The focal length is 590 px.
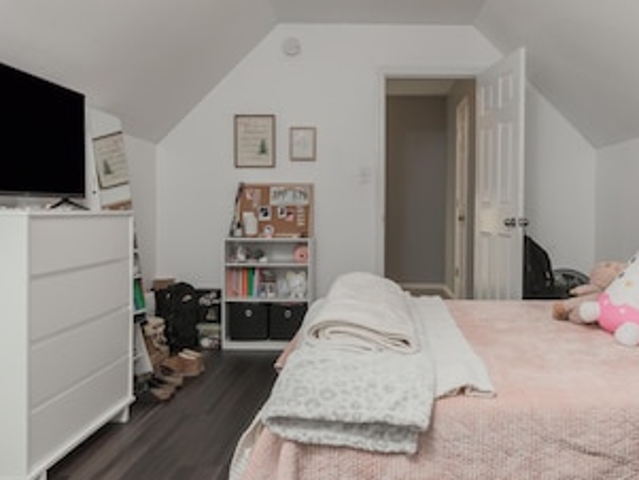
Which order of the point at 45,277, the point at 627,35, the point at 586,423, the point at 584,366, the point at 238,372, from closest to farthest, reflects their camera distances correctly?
the point at 586,423
the point at 584,366
the point at 45,277
the point at 627,35
the point at 238,372

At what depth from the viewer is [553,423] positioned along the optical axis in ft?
4.52

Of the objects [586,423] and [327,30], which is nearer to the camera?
[586,423]

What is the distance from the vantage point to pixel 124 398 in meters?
2.81

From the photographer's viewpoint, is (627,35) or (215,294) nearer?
(627,35)

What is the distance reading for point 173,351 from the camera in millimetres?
3800

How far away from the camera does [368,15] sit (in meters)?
4.01

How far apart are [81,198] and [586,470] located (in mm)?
2683

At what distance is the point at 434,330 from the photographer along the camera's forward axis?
6.86 ft

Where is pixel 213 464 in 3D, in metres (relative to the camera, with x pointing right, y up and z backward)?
(-0.39, -0.85, -2.34)

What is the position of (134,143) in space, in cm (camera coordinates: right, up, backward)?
(-122, 66, -407)

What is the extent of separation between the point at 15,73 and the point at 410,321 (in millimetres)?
1781

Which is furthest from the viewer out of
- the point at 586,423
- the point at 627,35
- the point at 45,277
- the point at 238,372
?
the point at 238,372

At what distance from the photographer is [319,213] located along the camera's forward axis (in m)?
4.35

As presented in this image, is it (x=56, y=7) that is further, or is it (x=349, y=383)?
(x=56, y=7)

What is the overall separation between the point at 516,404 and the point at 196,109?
355 cm

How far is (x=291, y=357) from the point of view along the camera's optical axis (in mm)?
1650

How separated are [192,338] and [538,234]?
2.52 metres

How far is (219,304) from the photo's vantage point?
14.2ft

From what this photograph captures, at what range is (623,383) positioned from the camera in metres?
1.48

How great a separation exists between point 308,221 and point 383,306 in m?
2.39

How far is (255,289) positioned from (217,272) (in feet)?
1.57

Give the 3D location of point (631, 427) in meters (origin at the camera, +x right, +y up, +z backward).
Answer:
(0.74, -0.44, -1.36)
